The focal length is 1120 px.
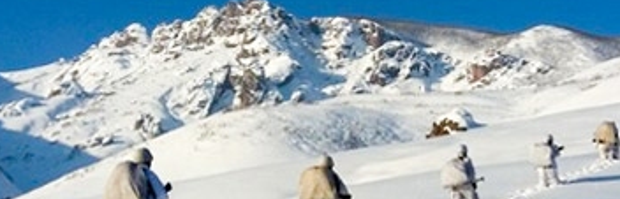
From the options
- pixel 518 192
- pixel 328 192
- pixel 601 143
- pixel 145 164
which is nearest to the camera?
pixel 145 164

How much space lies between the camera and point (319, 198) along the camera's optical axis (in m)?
17.1

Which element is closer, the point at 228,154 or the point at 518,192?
the point at 518,192

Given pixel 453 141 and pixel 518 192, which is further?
pixel 453 141

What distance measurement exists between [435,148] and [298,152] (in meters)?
25.5

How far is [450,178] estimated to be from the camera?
2105 cm

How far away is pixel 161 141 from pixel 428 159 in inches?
1580

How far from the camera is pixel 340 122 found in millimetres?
76379

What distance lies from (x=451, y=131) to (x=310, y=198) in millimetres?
41643

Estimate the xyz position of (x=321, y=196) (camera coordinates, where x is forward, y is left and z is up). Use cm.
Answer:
(1709, -17, -148)

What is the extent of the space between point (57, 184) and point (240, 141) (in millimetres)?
11985

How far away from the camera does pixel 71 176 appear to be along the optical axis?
227ft

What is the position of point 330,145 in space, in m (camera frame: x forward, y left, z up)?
(72.01, -1.29, -2.94)

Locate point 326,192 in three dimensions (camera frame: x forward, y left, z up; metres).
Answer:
(17.04, -0.25, -1.42)

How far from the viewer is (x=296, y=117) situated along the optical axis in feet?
252

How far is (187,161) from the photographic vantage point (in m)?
70.5

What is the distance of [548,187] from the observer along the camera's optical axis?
981 inches

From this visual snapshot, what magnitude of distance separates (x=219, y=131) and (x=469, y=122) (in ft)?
64.3

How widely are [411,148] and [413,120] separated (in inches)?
1360

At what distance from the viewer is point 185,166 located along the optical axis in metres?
69.6

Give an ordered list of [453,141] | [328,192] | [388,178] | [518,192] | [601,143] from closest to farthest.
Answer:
[328,192] → [518,192] → [601,143] → [388,178] → [453,141]

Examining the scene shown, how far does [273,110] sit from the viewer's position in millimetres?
79509

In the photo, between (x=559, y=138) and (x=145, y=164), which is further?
(x=559, y=138)
